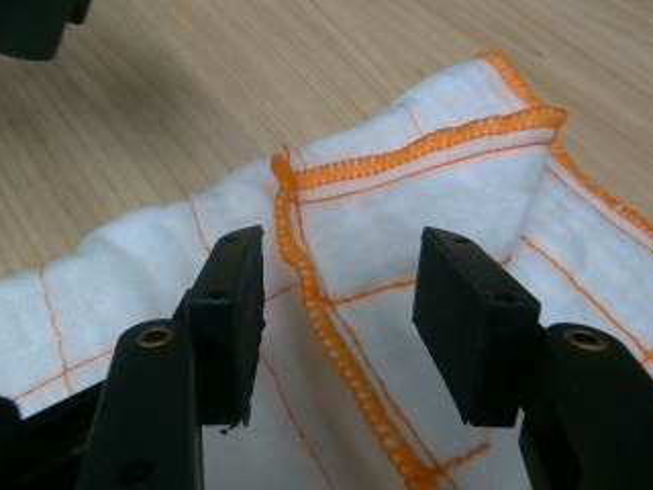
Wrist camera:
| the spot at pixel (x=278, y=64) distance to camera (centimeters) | 19.1 |
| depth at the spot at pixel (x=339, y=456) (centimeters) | 11.8 |
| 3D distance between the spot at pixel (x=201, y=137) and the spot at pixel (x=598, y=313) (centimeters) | 15.1 |
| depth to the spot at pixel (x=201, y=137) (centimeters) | 16.6 |
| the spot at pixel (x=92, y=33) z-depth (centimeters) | 18.8 |
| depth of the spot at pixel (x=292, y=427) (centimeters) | 12.0 |
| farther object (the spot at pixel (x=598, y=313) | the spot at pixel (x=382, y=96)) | spot at pixel (x=382, y=96) |
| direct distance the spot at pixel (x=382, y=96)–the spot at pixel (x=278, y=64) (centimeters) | 4.7 |
